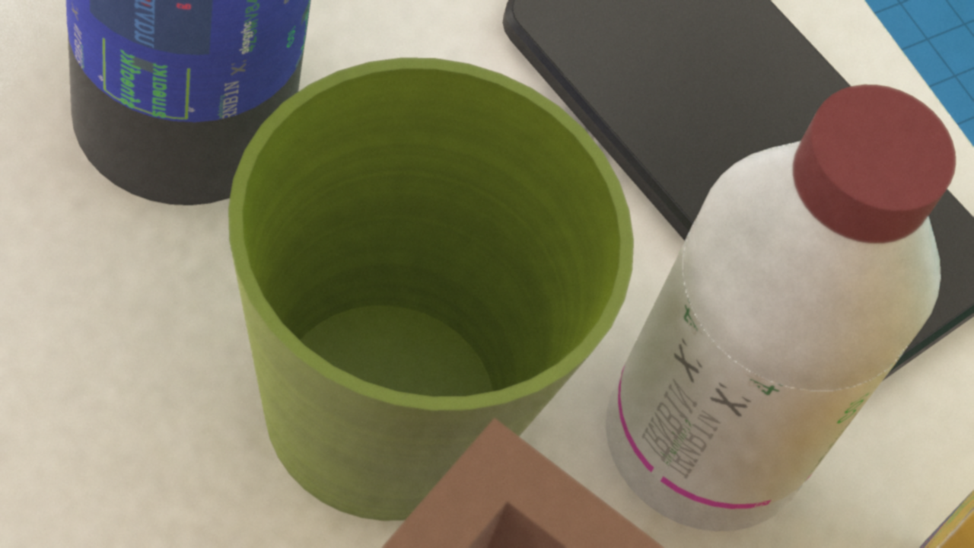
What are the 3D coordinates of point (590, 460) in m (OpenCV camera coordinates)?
(0.026, 0.048, 0.499)

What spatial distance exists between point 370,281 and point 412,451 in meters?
0.083

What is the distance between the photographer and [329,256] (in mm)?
481

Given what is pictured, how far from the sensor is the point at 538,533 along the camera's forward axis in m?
0.359

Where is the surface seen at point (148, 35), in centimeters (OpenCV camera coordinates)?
(-7.8, -5.5, 45.2)

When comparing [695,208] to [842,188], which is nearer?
[842,188]

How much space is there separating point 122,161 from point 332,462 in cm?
10.9

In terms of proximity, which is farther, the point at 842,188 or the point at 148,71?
the point at 148,71

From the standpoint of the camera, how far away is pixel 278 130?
0.425 meters

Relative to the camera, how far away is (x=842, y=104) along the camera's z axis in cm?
39.3

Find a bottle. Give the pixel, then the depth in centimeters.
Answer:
(784,312), 40.8 centimeters

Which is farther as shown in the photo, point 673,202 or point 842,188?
point 673,202

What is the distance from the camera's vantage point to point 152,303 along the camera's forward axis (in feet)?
1.643

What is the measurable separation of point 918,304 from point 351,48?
20.0 cm

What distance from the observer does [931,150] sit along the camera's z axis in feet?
1.284

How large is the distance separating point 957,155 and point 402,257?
177 mm

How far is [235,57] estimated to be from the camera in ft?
1.519

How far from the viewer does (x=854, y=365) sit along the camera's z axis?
415 mm
